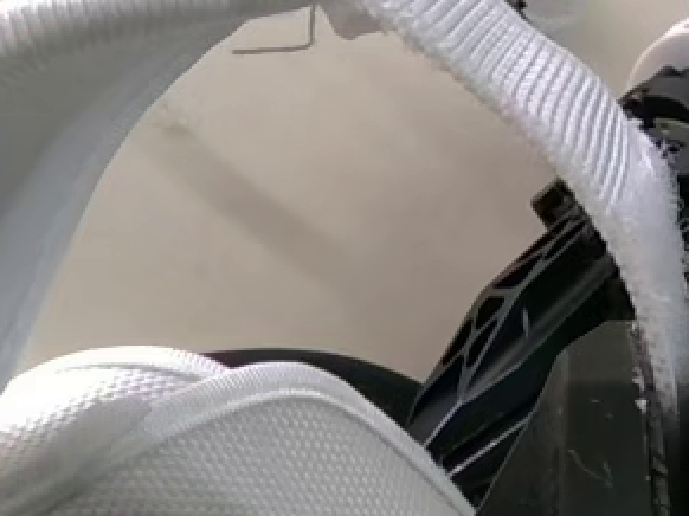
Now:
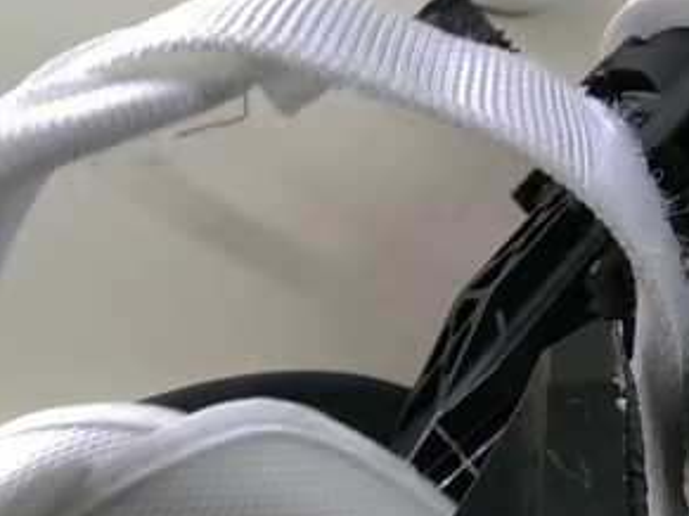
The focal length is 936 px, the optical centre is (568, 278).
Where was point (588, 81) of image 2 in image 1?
[623, 102]
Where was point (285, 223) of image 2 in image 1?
[297, 208]
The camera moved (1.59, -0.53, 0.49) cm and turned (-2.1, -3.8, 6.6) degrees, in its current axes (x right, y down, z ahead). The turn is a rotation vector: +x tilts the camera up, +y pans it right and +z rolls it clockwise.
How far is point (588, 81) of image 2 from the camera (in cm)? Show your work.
Same point in image 1: (623, 102)
Lens distortion: small
Corrected for the turn = (623, 102) rotated by (2.1, 3.8, -6.6) degrees = (663, 56)
Disparity in x = 663 − 588 = 75 px
Pixels from centre = 663 − 568 = 95 px
Depth = (focal length × move right − pixels from centre × move ahead) / disparity = (936 × 1.59 − 95 × 0.49) / 75 = (1488.24 − 46.55) / 75 = 1441.69 / 75 = 19.2 cm
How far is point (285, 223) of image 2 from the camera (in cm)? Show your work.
Same point in image 1: (297, 208)
Lens distortion: small
Corrected for the turn = (297, 208) rotated by (2.1, 3.8, -6.6) degrees = (354, 203)
Disparity in x = 354 − 285 = 69 px
Pixels from centre = 354 − 568 = -214 px
Depth = (focal length × move right − pixels from centre × move ahead) / disparity = (936 × 1.59 − (-214) × 0.49) / 69 = (1488.24 − (-104.86)) / 69 = 1593.1 / 69 = 23.1 cm
